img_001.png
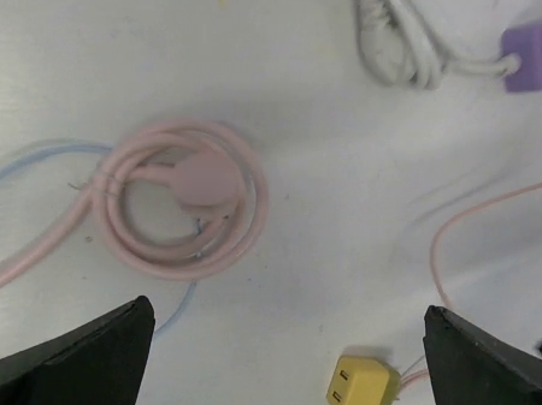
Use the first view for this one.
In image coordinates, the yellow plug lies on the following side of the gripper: right.
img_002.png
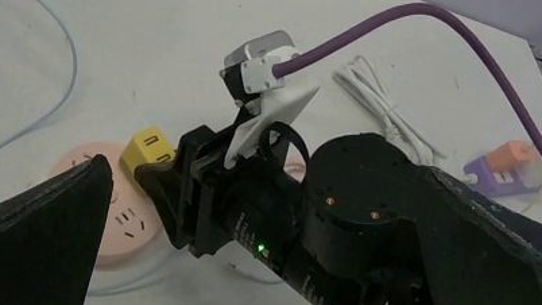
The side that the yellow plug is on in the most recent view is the left.
